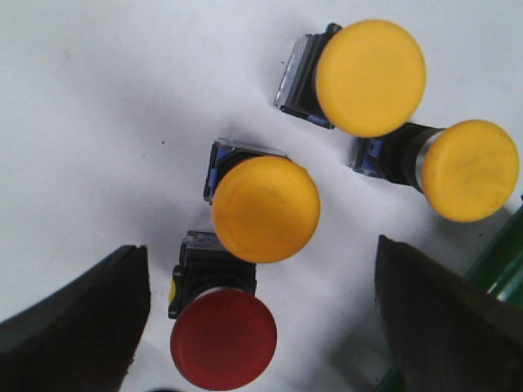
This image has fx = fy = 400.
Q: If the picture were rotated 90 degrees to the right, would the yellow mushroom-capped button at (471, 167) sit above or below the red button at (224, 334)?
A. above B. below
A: B
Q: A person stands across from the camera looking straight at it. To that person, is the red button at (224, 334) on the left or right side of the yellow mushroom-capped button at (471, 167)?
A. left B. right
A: B
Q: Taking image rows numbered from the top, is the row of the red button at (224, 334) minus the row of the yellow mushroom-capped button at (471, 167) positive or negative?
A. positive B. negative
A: A
